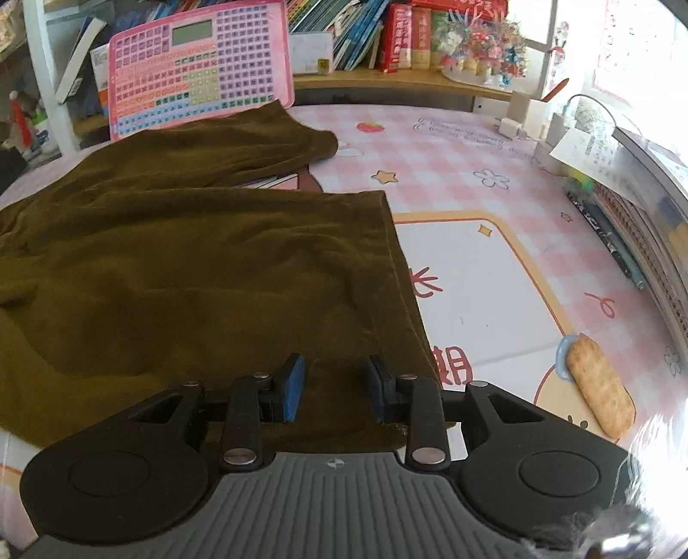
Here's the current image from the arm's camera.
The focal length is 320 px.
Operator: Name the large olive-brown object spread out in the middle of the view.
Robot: It is a piece of fabric that looks like a garment.
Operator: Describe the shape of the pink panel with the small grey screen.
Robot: It is a rectangle with rounded corners.
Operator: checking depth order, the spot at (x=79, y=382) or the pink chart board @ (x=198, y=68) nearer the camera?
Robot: The spot at (x=79, y=382).
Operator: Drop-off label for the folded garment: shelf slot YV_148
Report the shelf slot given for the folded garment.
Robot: Shelf slot YV_148
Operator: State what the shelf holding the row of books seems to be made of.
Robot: It seems to be made of wood.
